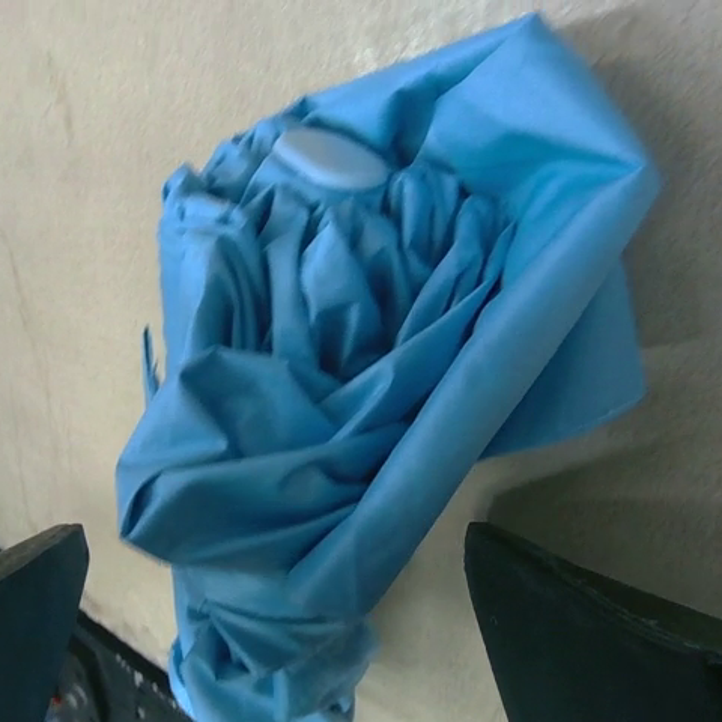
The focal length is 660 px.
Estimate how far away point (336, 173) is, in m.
0.10
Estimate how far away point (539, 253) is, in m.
0.09
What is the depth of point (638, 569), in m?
0.13
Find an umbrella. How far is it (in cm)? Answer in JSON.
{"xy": [394, 232], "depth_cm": 10.1}
